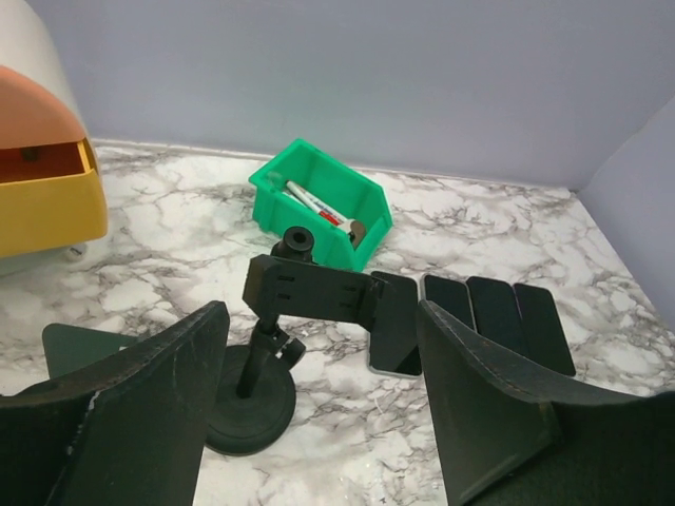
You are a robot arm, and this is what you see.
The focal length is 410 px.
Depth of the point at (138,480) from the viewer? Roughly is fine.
It's roughly 8cm from the lens.

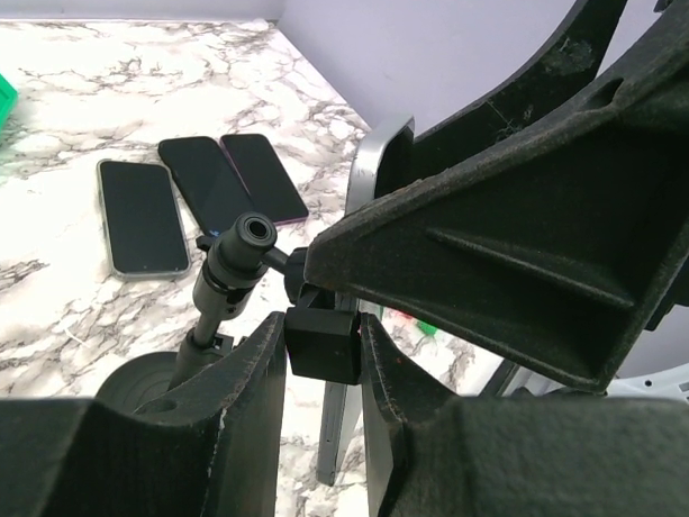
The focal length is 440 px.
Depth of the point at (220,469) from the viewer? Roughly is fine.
It's roughly 6cm from the lens.

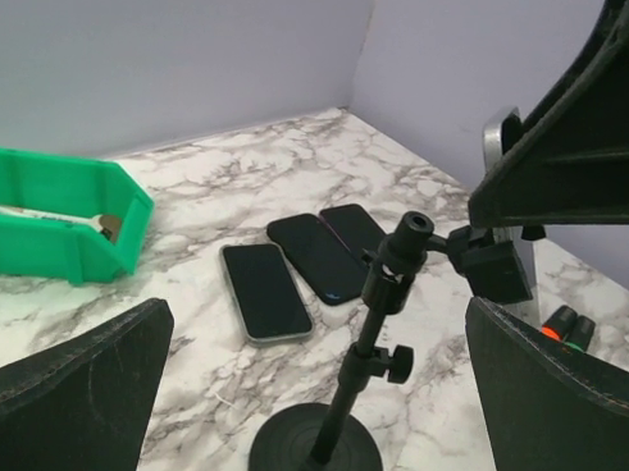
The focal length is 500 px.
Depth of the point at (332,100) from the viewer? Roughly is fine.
It's roughly 100cm from the lens.

